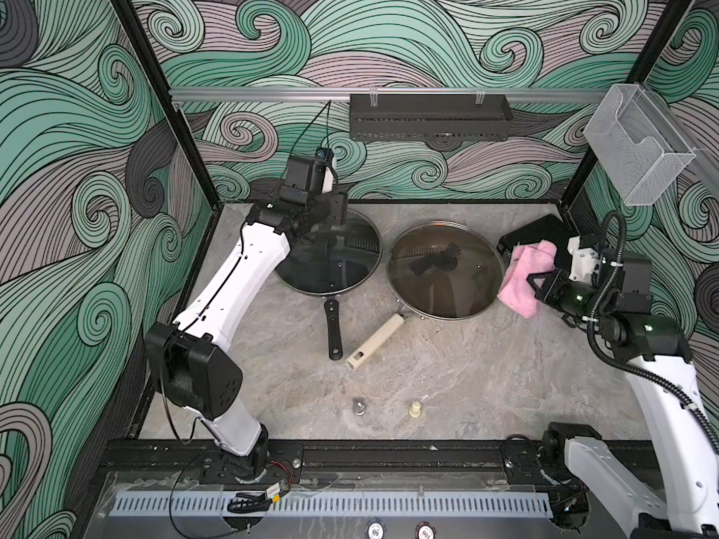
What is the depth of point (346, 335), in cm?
93.6
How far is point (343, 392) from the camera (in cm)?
84.6
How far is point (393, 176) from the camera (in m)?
1.208
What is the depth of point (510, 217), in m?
1.198
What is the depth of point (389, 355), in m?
0.902
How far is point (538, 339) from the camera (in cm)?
92.8
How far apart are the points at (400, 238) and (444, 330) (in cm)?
27.2
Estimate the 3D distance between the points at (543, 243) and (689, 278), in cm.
35.7
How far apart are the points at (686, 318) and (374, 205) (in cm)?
84.5
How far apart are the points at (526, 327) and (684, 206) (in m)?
0.443
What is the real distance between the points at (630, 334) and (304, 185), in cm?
50.7
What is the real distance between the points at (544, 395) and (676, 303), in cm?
36.3
